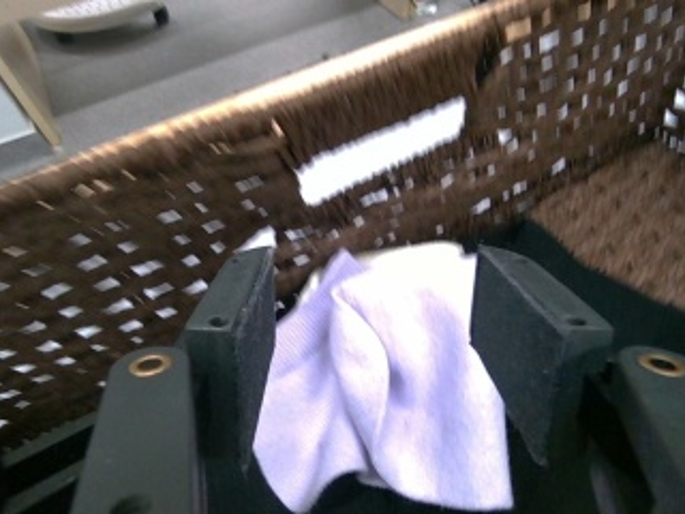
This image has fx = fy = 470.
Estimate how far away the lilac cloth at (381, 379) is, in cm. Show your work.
Actual span ≈ 7.6 cm
Edges: (380, 270), (383, 484)
Span in pixels = √((383 - 380)² + (484 - 270)²) = 214 px
Depth = focal length × actual span / span in pixels = 470 × 7.6 / 214 = 16.7 cm
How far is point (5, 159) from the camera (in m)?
1.263
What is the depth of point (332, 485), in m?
0.167
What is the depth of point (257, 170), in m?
0.156
